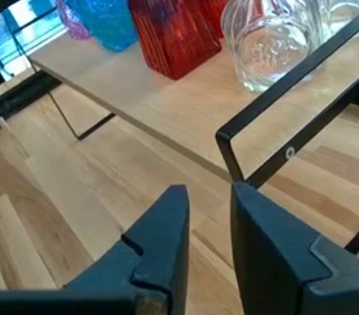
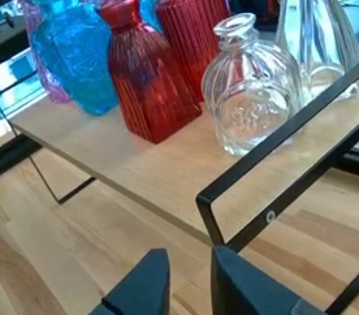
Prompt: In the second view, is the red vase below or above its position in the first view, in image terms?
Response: below

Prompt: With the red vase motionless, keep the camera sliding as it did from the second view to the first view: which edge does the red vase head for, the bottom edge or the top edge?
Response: the top edge

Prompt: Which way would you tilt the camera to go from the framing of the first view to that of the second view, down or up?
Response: up

